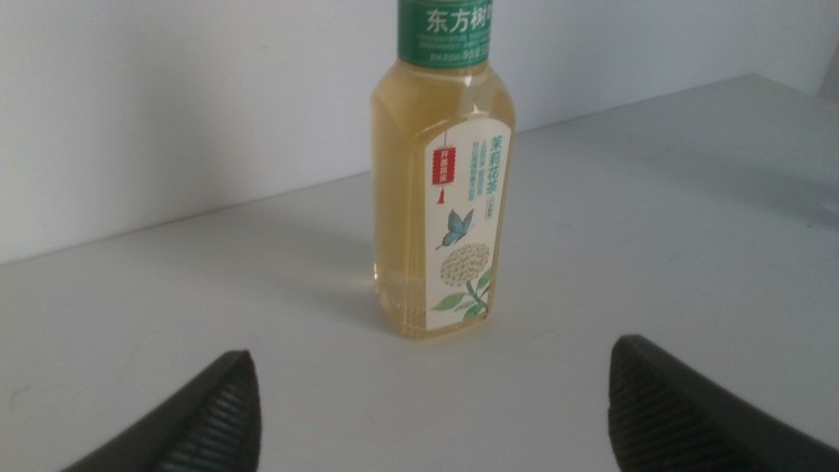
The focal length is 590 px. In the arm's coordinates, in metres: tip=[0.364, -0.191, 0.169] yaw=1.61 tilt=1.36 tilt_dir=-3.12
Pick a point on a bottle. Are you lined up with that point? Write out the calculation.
Bottle: pixel (439, 197)
Spot straight below the gripper: below the image
Gap right in the image ≈ 0.008 m
Gap up in the image ≈ 0.159 m
Image right, in the arm's axes = (cos(yaw), sin(yaw)) = (cos(1.61), sin(1.61)) = (-0.039, 0.999)
Image up, in the arm's axes = (-sin(yaw), cos(yaw)) = (-0.999, -0.039)
Move = gap right * image right + gap up * image up = 0.008 * (-0.039, 0.999) + 0.159 * (-0.999, -0.039) = (-0.159, 0.002) m
Goal = tip + move = (0.364, -0.191) + (-0.159, 0.002) = (0.205, -0.189) m
Length of the move = sqrt((-0.159)^2 + 0.002^2) = 0.159 m
Lined up (within 0.02 m)? 0.159 >= 0.02, so no
